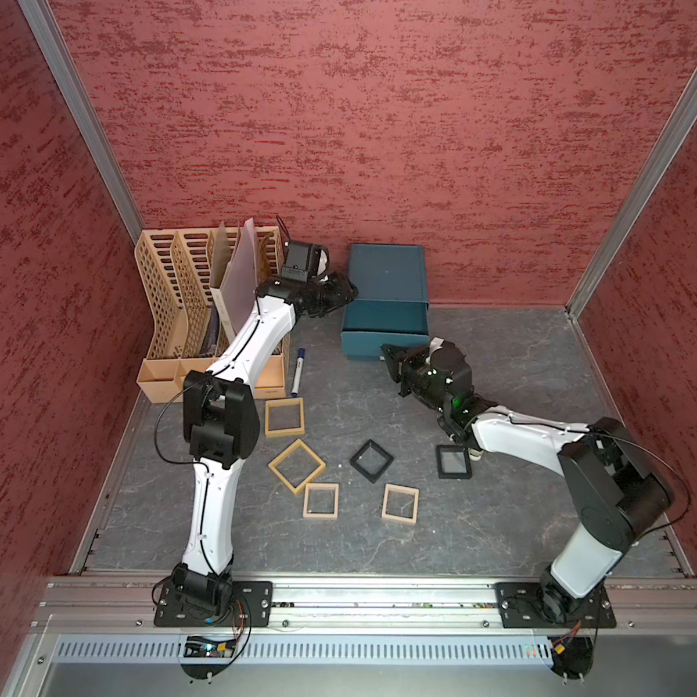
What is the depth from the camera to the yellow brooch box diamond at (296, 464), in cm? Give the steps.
Real span ≈ 9.8 cm
Edges: (281, 449), (312, 480)
Apparent span = sqrt((312 - 281)^2 + (480 - 449)^2) = 44 px
Focal length ≈ 420 px
Depth = focal length * real span / apparent span = 420 * 9.8 / 44 = 93.5 cm
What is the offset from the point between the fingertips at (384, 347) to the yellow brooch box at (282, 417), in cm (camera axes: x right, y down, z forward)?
-23.5, 16.9, 11.8
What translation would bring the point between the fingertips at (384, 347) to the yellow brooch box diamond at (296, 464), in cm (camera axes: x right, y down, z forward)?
-19.1, 26.0, 4.2
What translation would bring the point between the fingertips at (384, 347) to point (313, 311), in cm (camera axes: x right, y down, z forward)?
-14.9, -7.7, 0.7
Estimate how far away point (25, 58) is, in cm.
71.3
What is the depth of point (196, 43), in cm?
75.7
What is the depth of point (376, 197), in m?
0.996
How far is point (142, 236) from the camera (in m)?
1.004
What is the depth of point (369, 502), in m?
0.877
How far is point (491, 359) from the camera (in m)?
1.125
